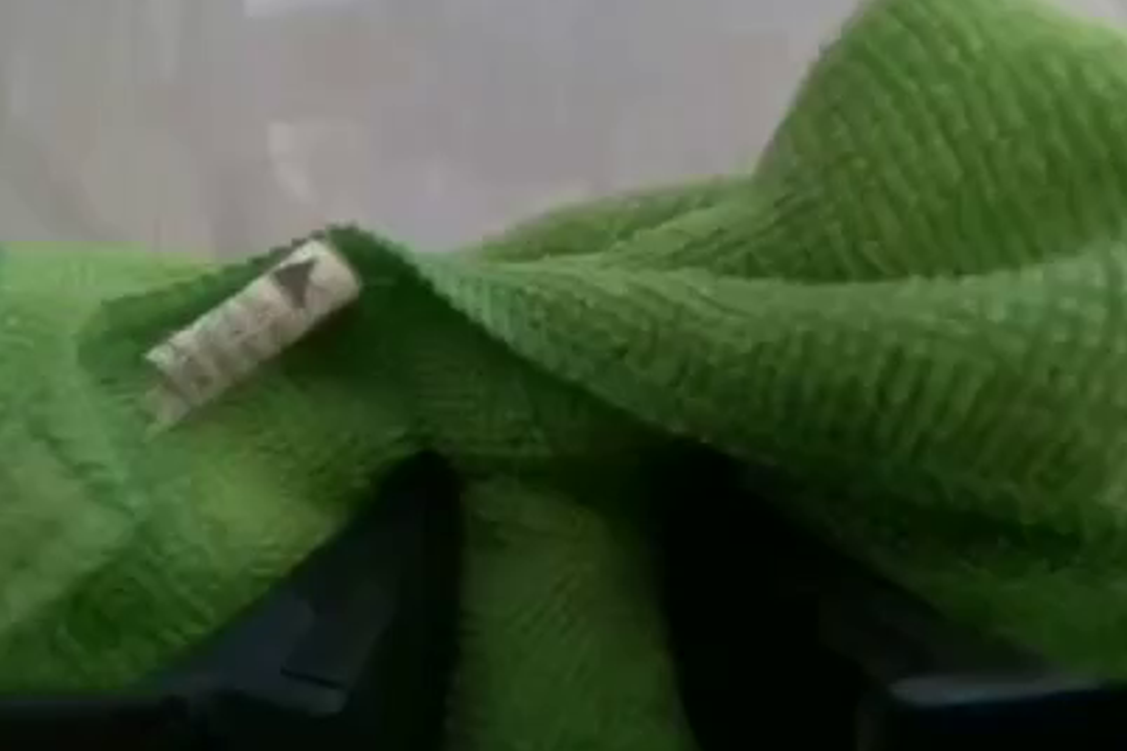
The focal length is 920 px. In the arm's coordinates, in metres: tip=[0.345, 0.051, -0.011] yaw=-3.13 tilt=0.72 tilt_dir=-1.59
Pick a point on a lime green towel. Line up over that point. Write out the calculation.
Lime green towel: at (550, 573)
Where the gripper would land: (566, 502)
Error right in the picture ≈ -0.004 m
Error up in the picture ≈ -0.009 m
Picture right, in the arm's axes = (cos(yaw), sin(yaw)) = (cos(-3.13), sin(-3.13)) = (-1.000, -0.012)
Picture up, in the arm's axes = (-sin(yaw), cos(yaw)) = (0.012, -1.000)
Move = error right × picture right + error up × picture up = -0.004 × (-1.000, -0.012) + (-0.009) × (0.012, -1.000) = (0.004, 0.009) m
New position = tip + move = (0.345, 0.051) + (0.004, 0.009) = (0.349, 0.060) m
Length of the move = √(0.004² + 0.009²) = 0.010 m
Lined up before the move (within 0.02 m)? 0.010 < 0.02, so yes
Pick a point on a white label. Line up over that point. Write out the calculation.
White label: at (250, 323)
Where the gripper would land: (566, 502)
Error right in the picture ≈ -0.035 m
Error up in the picture ≈ 0.015 m
Picture right, in the arm's axes = (cos(yaw), sin(yaw)) = (cos(-3.13), sin(-3.13)) = (-1.000, -0.012)
Picture up, in the arm's axes = (-sin(yaw), cos(yaw)) = (0.012, -1.000)
Move = error right × picture right + error up × picture up = -0.035 × (-1.000, -0.012) + 0.015 × (0.012, -1.000) = (0.035, -0.015) m
New position = tip + move = (0.345, 0.051) + (0.035, -0.015) = (0.380, 0.036) m
Length of the move = √(0.035² + (-0.015)²) = 0.038 m
Lined up before the move (within 0.02 m)? 0.038 ≥ 0.02, so no
